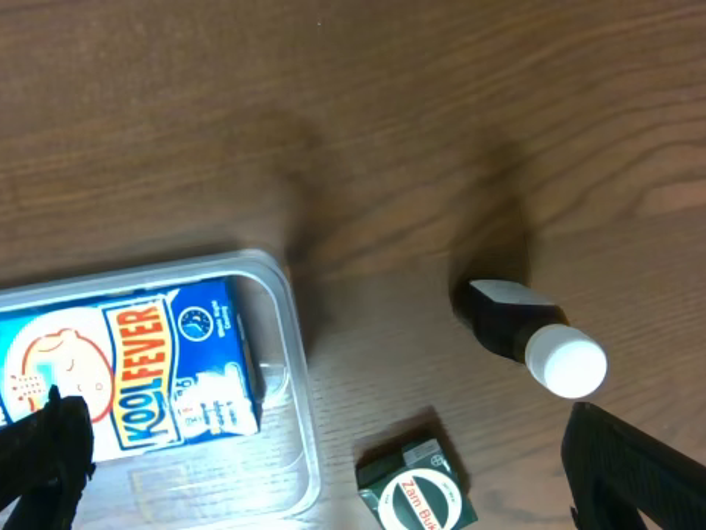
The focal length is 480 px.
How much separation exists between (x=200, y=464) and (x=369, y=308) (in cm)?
16.8

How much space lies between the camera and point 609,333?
13.50 inches

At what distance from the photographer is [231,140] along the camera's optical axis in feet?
0.979

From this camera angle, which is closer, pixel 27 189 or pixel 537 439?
pixel 27 189

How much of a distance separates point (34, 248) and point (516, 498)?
38.6 centimetres

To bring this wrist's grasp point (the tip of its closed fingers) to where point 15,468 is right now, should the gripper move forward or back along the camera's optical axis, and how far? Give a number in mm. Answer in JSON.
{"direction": "back", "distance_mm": 25}

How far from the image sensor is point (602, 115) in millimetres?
314

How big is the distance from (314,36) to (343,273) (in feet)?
0.492

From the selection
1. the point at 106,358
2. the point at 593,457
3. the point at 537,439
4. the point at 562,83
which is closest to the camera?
the point at 593,457

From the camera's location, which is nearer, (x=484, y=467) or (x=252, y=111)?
(x=252, y=111)

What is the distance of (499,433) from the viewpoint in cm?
35.2

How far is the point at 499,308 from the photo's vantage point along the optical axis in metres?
0.272

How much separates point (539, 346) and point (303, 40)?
22.1 centimetres

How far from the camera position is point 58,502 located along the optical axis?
3.23 inches

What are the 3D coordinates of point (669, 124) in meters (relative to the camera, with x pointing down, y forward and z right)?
(-0.091, 0.318, 0.205)

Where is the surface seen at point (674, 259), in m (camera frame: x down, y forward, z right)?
(-0.004, 0.336, 0.219)

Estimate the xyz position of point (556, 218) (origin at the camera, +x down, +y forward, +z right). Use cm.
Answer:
(-3.1, 32.4, 13.5)

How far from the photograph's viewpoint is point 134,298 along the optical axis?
284 mm

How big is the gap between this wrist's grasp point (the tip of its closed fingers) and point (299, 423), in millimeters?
258

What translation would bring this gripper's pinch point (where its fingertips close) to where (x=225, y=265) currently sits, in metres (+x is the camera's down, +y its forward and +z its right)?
(-0.034, 0.215, -0.078)

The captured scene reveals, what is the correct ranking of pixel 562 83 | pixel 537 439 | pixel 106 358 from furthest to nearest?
pixel 537 439 > pixel 562 83 > pixel 106 358

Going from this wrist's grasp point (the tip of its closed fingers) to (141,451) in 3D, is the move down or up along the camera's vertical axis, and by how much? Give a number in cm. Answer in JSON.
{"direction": "down", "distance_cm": 8.6}

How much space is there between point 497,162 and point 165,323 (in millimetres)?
234

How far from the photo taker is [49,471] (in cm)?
7.9

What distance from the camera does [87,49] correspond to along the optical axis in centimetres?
28.1

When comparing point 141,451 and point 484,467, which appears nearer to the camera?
point 141,451

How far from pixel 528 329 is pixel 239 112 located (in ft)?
0.693
